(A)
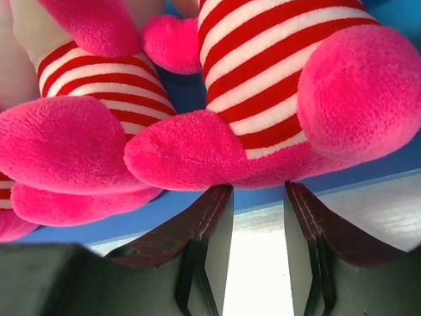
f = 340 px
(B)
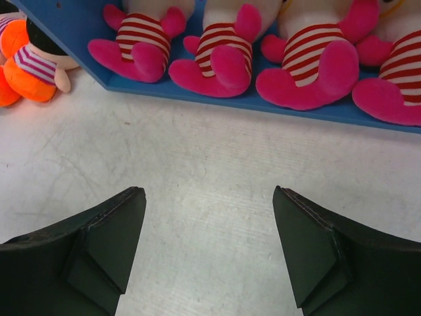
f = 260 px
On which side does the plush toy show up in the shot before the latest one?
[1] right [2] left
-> [1]
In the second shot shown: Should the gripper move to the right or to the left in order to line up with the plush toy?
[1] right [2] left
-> [1]
